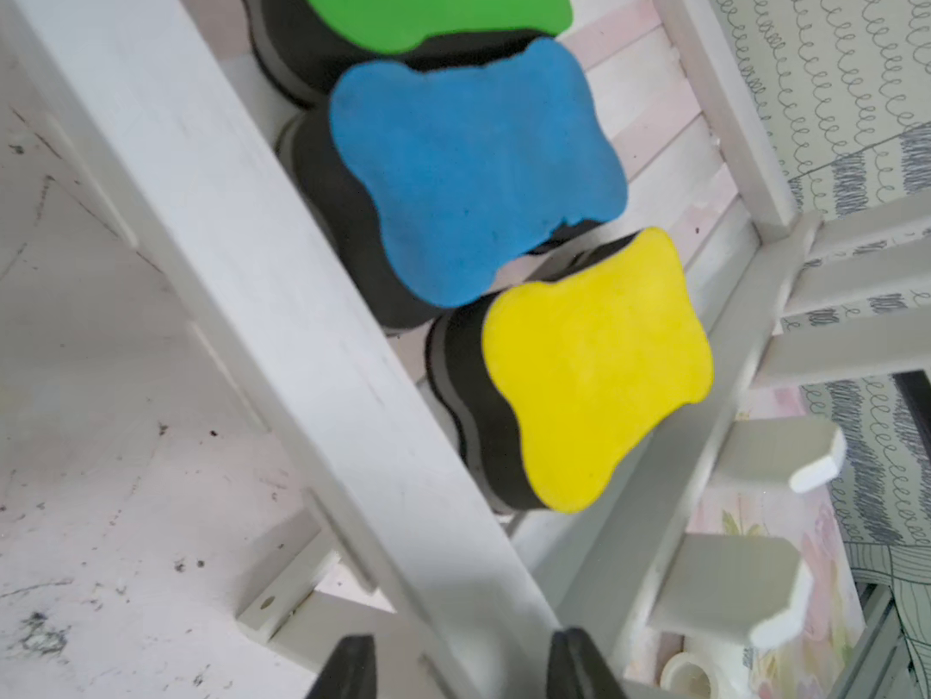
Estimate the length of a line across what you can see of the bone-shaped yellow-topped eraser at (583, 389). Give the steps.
Real size ≈ 4.1 cm
Edges: (536, 280), (617, 468)
Size in the image = √((617 - 536)² + (468 - 280)²) = 205 px
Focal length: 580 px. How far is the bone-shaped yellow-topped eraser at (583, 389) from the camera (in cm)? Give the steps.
Depth = focal length × real size / size in the image = 580 × 4.1 / 205 = 11.6 cm
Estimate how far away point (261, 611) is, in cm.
19.9
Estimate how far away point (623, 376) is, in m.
0.13
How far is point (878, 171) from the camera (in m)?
0.54
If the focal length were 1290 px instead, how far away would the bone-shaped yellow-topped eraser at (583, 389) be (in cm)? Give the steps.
Depth = focal length × real size / size in the image = 1290 × 4.1 / 205 = 25.8 cm
